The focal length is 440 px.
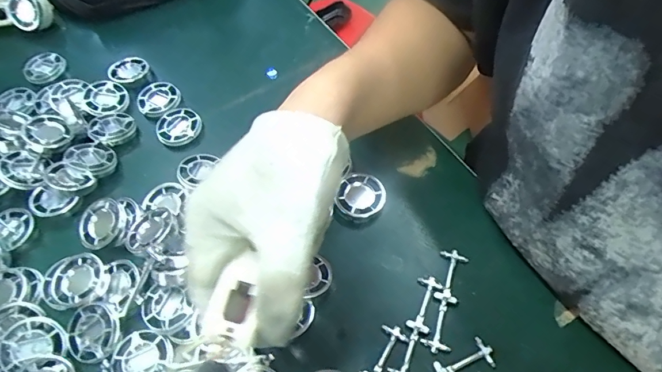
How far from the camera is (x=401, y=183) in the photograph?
353mm

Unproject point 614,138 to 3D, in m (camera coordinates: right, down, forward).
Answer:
(0.143, -0.024, 0.222)

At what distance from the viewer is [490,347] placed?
281 millimetres

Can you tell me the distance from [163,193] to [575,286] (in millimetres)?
299

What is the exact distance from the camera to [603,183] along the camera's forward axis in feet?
0.765

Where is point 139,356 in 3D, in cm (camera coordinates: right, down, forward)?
(-12.6, 11.2, 28.7)

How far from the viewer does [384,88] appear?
293 millimetres

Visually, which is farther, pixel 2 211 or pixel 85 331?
pixel 2 211

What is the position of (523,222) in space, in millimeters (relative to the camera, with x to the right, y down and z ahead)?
(126, 24, 288)

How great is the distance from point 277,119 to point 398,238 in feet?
0.473

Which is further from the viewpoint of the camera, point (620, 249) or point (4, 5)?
point (4, 5)

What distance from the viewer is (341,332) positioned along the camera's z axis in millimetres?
291

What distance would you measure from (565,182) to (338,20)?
2.515 feet

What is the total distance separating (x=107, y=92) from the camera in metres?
0.416

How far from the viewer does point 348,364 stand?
0.280 metres

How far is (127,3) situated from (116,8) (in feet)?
0.051

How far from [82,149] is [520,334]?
0.371 m

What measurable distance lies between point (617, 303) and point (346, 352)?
0.164 meters

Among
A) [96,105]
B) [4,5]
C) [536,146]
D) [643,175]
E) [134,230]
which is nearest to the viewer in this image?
[643,175]

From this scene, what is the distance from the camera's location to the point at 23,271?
0.324 m

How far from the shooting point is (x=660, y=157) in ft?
0.703

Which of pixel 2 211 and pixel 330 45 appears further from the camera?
pixel 330 45

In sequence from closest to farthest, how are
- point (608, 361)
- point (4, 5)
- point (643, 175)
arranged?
1. point (643, 175)
2. point (608, 361)
3. point (4, 5)
